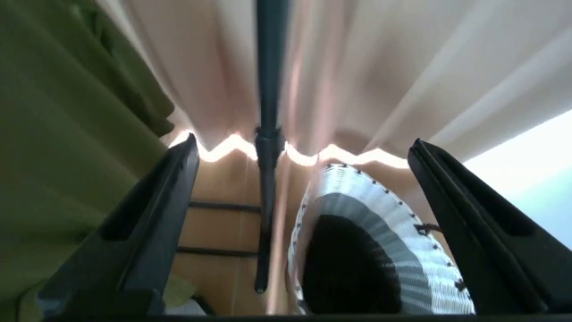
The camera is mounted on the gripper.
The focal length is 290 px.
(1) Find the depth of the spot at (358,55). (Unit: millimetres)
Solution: 662 millimetres
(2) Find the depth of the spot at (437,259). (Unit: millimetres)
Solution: 618 millimetres
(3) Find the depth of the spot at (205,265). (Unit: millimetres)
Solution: 929 millimetres
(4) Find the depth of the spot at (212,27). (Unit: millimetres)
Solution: 590 millimetres
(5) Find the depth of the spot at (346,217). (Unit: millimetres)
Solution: 900 millimetres
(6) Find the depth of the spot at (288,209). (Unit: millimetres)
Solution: 1011 millimetres
